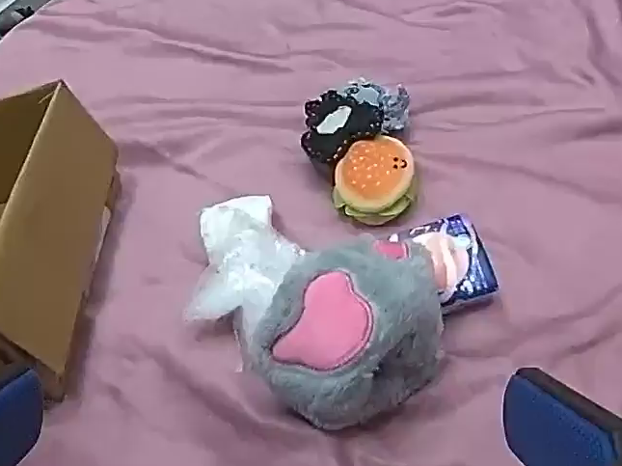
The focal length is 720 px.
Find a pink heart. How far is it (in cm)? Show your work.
Position in the image: (333, 329)
Endpoints: (308, 368), (353, 286)
Apparent size = √((353 − 308)² + (368 − 286)²) = 94 px
Physical size ≈ 4.2 cm
Distance from the camera = focal length × physical size ÷ apparent size = 720 × 4.2 ÷ 94 = 32.2 cm
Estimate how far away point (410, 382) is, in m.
0.336
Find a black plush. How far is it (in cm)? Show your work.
Position in the image: (327, 147)
Endpoints: (303, 149), (364, 102)
Apparent size = √((364 − 303)² + (149 − 102)²) = 77 px
Physical size ≈ 5.1 cm
Distance from the camera = focal length × physical size ÷ apparent size = 720 × 5.1 ÷ 77 = 47.7 cm
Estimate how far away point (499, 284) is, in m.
0.390
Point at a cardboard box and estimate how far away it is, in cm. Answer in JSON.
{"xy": [6, 308], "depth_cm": 37.0}
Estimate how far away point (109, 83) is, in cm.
63.3
